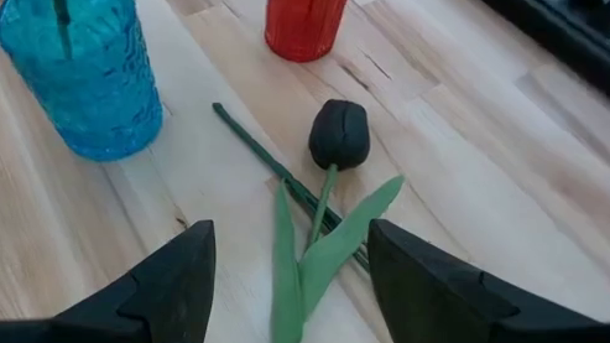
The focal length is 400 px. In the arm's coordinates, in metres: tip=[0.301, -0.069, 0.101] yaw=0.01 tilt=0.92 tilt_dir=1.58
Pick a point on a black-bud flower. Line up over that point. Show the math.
Black-bud flower: at (338, 133)
Spot straight below the gripper: (275, 320)
Gap right in the image ≈ 0.035 m
Gap up in the image ≈ 0.094 m
Image right, in the arm's axes = (cos(yaw), sin(yaw)) = (cos(0.01), sin(0.01)) = (1.000, 0.010)
Image up, in the arm's axes = (-sin(yaw), cos(yaw)) = (-0.010, 1.000)
Move = gap right * image right + gap up * image up = 0.035 * (1.000, 0.010) + 0.094 * (-0.010, 1.000) = (0.034, 0.094) m
Goal = tip + move = (0.301, -0.069) + (0.034, 0.094) = (0.335, 0.025) m
Length of the move = sqrt(0.034^2 + 0.094^2) = 0.100 m
Lined up before moving (within 0.02 m)? 0.100 >= 0.02, so no
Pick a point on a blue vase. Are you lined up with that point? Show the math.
Blue vase: at (83, 63)
Spot straight below the gripper: (275, 320)
Gap right in the image ≈ -0.087 m
Gap up in the image ≈ 0.090 m
Image right, in the arm's axes = (cos(yaw), sin(yaw)) = (cos(0.01), sin(0.01)) = (1.000, 0.010)
Image up, in the arm's axes = (-sin(yaw), cos(yaw)) = (-0.010, 1.000)
Move = gap right * image right + gap up * image up = -0.087 * (1.000, 0.010) + 0.090 * (-0.010, 1.000) = (-0.088, 0.089) m
Goal = tip + move = (0.301, -0.069) + (-0.088, 0.089) = (0.213, 0.020) m
Length of the move = sqrt((-0.088)^2 + 0.089^2) = 0.125 m
Lined up (within 0.02 m)? 0.125 >= 0.02, so no
